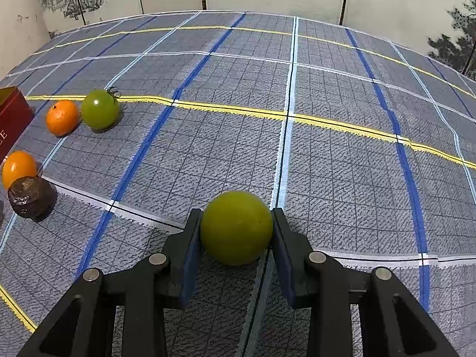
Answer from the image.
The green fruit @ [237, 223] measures 0.033 m across.
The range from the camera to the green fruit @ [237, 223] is 0.093 m.
